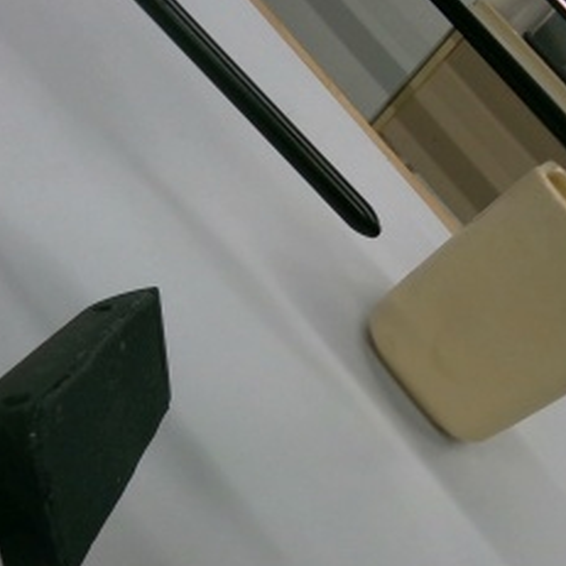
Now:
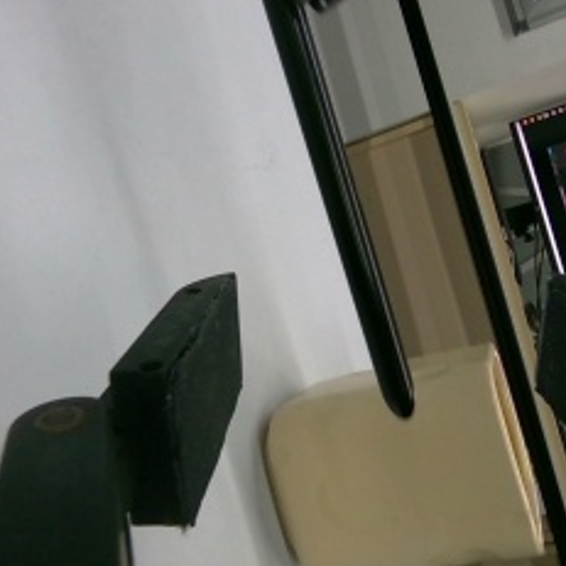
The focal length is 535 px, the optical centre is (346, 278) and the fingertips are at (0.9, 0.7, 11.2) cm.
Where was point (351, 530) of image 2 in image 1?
[477, 379]
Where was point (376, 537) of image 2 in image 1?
[502, 376]
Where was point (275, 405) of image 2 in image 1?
[371, 306]
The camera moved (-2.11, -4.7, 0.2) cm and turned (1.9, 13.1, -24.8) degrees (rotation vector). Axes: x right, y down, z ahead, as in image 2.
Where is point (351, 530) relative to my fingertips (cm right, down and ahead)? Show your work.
Same point in image 1: (477, 379)
Lens distortion: small
Without the rotation = (477, 379) rotated by (-1.9, -13.1, 24.8) degrees = (299, 414)
Shift in y = 414 - 530 = -116 px
Pixels from centre = 414 - 278 = 136 px
Depth = (focal length * move down - pixels from centre * move ahead) / shift = (535 * (-4.7) - 136 * 0.2) / (-116) = (-2514.5 - 27.2) / (-116) = -2541.7 / (-116) = 21.9 cm
Right of the camera = (x - centre x) * depth / focal length = (351 - 346) * 21.9 / 535 = 0.2 cm
Down from the camera = (y - centre y) * depth / focal length = (530 - 278) * 21.9 / 535 = 10.3 cm
Offset = (right, down, depth) - fingertips = (0.2, 10.3, 21.9) - (0.9, 0.7, 11.2) = (-0.7, 9.6, 10.7) cm
Between the fingers? no
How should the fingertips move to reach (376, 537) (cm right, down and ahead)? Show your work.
Same point in image 1: (502, 376)
Lens distortion: small
Without the rotation = (502, 376) rotated by (-1.9, -13.1, 24.8) degrees = (323, 420)
Shift in y = 420 - 537 = -117 px
Pixels from centre = 420 - 278 = 142 px
Depth = (focal length * move down - pixels from centre * move ahead) / shift = (535 * (-4.7) - 142 * 0.2) / (-117) = (-2514.5 - 28.4) / (-117) = -2542.9 / (-117) = 21.7 cm
Right of the camera = (x - centre x) * depth / focal length = (376 - 346) * 21.7 / 535 = 1.2 cm
Down from the camera = (y - centre y) * depth / focal length = (537 - 278) * 21.7 / 535 = 10.5 cm
Offset = (right, down, depth) - fingertips = (1.2, 10.5, 21.7) - (0.9, 0.7, 11.2) = (0.3, 9.8, 10.5) cm
Between the fingers? no
